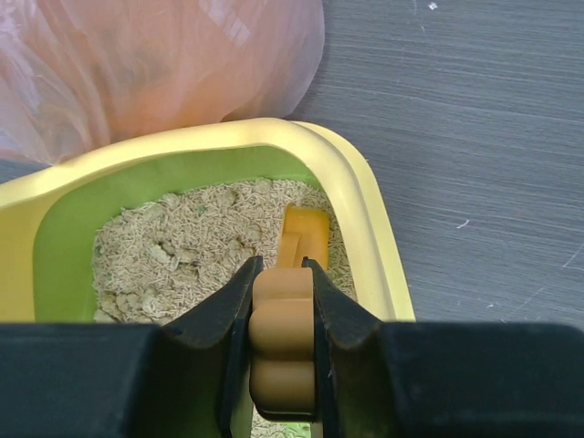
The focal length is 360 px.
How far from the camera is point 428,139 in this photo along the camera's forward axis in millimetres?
326

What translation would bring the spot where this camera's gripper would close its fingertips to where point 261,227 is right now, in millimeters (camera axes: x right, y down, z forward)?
(-20, -14, 168)

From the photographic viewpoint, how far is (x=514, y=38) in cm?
32.7

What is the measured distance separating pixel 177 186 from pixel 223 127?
0.435ft

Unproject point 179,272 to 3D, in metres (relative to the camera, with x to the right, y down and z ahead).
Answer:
(-0.093, 0.043, 0.310)

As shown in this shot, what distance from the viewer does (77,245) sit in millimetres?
306

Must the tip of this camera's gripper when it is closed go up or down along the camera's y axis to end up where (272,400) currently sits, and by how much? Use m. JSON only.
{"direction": "down", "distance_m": 0.026}

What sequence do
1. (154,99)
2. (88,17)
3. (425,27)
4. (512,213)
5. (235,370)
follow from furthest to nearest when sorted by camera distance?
(425,27), (512,213), (154,99), (88,17), (235,370)

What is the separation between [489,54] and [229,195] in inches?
10.74

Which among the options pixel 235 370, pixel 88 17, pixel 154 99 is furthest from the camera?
pixel 154 99

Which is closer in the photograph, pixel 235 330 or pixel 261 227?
pixel 235 330

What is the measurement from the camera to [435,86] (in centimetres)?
33.1

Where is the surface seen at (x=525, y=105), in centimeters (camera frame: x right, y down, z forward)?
(21.4, -10.6, 31.9)

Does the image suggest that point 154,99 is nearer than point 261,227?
Yes

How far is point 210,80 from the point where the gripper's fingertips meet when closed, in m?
0.114

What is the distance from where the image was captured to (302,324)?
90 mm

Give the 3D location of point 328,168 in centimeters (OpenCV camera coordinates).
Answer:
(2.1, -2.7, 18.0)

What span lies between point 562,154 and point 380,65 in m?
0.179

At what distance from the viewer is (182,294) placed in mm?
305

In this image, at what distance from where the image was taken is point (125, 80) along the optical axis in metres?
0.176

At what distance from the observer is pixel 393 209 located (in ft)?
1.059

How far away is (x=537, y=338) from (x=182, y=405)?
44 mm

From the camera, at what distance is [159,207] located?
32.5 centimetres

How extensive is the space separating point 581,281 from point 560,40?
216 millimetres

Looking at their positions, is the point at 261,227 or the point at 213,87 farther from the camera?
the point at 261,227

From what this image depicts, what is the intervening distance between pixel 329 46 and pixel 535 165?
217 millimetres

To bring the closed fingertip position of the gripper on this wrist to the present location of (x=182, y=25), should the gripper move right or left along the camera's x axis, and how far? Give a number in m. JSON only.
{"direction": "left", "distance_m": 0.044}
